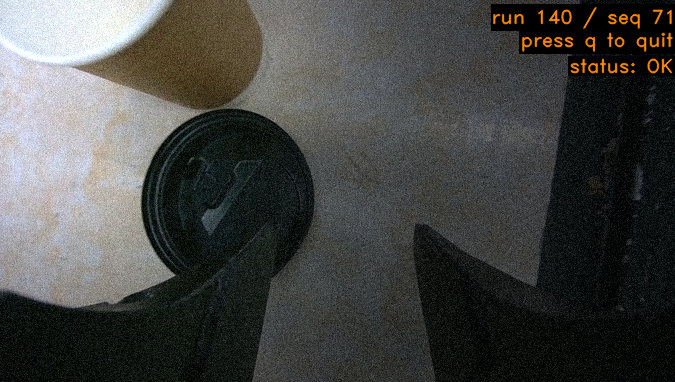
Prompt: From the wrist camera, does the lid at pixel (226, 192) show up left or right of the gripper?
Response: left

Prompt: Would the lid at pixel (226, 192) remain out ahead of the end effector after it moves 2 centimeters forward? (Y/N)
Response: Y

